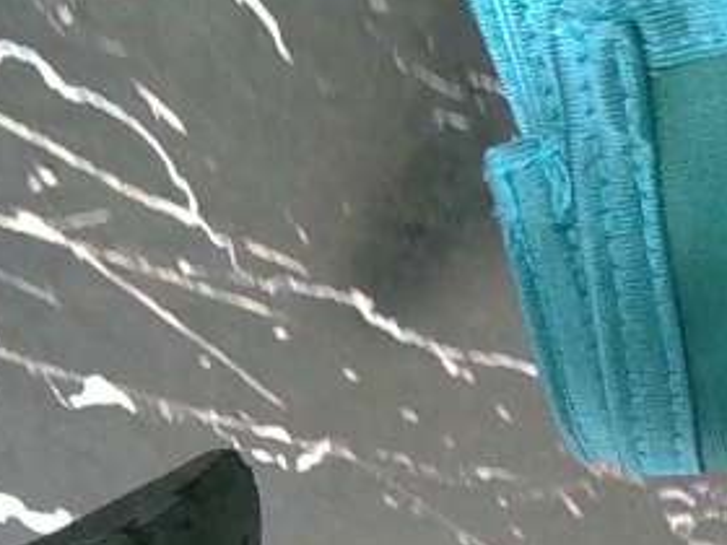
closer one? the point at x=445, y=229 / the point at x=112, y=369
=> point at x=445, y=229
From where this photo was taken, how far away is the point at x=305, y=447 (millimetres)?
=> 179
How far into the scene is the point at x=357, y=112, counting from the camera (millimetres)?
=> 140
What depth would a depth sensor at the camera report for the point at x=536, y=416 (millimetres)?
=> 157
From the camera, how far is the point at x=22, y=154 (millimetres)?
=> 166
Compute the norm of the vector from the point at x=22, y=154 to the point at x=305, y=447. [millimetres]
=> 58
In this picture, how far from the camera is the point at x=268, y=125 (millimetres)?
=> 147
